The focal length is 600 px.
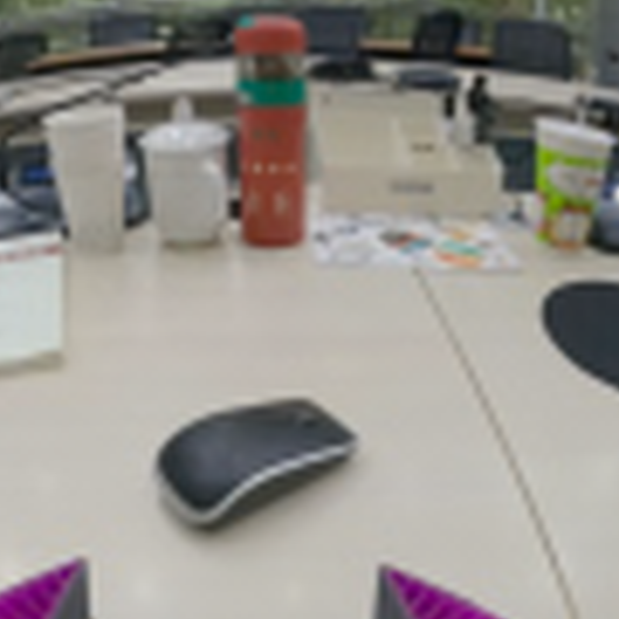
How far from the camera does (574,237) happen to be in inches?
23.46

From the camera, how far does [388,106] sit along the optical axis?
29.41 inches

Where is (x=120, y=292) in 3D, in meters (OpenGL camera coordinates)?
(-0.164, 0.016, -0.507)

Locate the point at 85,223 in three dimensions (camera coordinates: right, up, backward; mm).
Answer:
(-216, 87, -558)

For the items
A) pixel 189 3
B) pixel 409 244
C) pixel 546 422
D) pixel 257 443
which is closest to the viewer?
pixel 257 443

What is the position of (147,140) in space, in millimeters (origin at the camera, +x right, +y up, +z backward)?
(-149, 161, -540)

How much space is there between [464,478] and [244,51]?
1.338ft

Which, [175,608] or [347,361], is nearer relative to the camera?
[175,608]

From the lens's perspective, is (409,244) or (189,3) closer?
(409,244)

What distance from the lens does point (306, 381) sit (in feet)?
1.31

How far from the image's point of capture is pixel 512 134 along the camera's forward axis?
1.75 m

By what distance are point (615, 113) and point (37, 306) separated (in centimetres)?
187.5

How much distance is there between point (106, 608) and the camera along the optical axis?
234 millimetres

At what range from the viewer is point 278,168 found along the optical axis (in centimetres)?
55.6

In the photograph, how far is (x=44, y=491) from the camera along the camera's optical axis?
296mm

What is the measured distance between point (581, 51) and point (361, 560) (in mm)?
6314

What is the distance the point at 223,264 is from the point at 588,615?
428 millimetres

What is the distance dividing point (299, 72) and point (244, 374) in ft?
0.97

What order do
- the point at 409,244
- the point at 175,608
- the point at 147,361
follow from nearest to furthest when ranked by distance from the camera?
the point at 175,608, the point at 147,361, the point at 409,244

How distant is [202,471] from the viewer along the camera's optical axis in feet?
0.94

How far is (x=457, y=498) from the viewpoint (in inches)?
12.15

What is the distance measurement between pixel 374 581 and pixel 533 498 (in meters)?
0.11

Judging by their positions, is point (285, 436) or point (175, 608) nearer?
point (175, 608)
